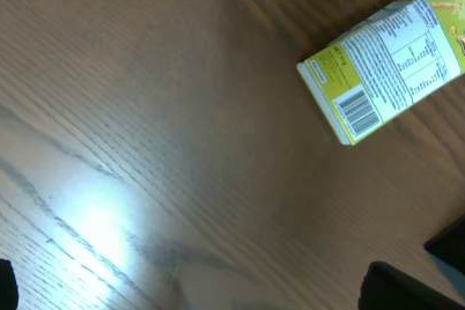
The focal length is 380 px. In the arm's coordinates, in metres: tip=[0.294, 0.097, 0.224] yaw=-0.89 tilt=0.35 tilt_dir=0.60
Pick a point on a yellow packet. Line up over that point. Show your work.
Yellow packet: pixel (433, 35)
Spot straight below the gripper: (175, 156)
Offset right in the image ≈ 0.196 m
Offset up in the image ≈ 0.101 m
Image right, in the arm's axes = (cos(yaw), sin(yaw)) = (cos(-0.89), sin(-0.89)) = (0.629, -0.777)
Image up, in the arm's axes = (-sin(yaw), cos(yaw)) = (0.777, 0.629)
Move = offset right · image right + offset up · image up = 0.196 · (0.629, -0.777) + 0.101 · (0.777, 0.629) = (0.202, -0.089) m
New position = tip + move = (0.294, 0.097) + (0.202, -0.089) = (0.496, 0.008) m
Length of the move = √(0.202² + (-0.089)²) = 0.221 m
Lined up already (within 0.02 m)? 0.221 ≥ 0.02, so no
